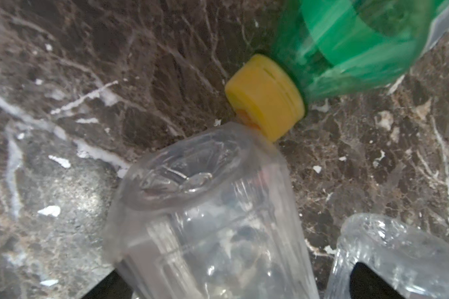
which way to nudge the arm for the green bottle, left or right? Right
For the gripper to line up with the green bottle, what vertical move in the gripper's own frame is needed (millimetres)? Up 93 millimeters
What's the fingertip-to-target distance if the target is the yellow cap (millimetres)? 72 millimeters
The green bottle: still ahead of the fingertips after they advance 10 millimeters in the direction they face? Yes
